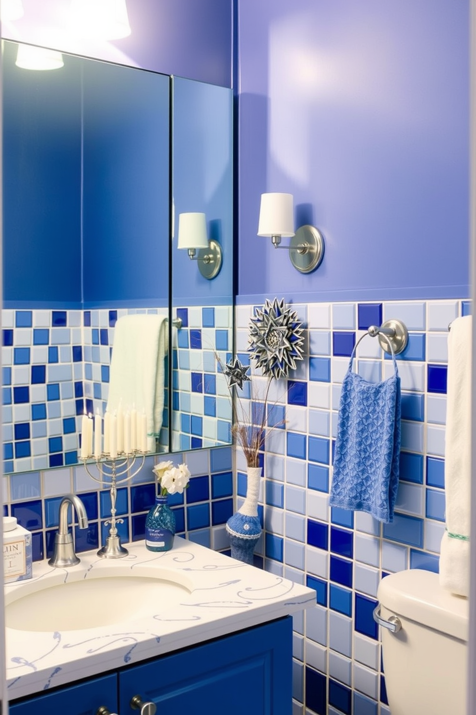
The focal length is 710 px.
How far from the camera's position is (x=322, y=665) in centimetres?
186

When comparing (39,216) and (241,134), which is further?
(241,134)

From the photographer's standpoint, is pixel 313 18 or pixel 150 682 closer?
pixel 150 682

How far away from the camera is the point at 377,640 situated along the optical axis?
5.59 ft

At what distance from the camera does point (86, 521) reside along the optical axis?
163 cm

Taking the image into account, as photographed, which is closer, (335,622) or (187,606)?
(187,606)

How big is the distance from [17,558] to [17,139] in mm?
969

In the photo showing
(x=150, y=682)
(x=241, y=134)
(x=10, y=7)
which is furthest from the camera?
(x=241, y=134)

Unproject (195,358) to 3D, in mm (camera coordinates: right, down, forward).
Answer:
(-121, 2, 2031)

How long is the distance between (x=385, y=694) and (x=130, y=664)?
69cm

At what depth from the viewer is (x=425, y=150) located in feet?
5.12

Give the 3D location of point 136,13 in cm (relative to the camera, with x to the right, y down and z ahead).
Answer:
(-27, -92, 192)

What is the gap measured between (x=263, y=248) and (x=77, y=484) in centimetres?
82

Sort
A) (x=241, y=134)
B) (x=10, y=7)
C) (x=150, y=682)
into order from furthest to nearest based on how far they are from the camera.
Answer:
(x=241, y=134) → (x=10, y=7) → (x=150, y=682)

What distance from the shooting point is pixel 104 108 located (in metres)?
1.83

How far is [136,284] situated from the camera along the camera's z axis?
1916 mm

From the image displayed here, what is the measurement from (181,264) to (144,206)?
7.4 inches

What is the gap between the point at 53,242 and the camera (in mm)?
1748

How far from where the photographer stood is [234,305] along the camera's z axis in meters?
2.11

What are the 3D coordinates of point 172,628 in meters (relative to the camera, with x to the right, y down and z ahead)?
(-0.13, 0.52, 1.37)

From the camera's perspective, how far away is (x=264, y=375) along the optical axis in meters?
2.00

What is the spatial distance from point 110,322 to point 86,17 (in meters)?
0.77

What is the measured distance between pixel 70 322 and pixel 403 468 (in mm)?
878
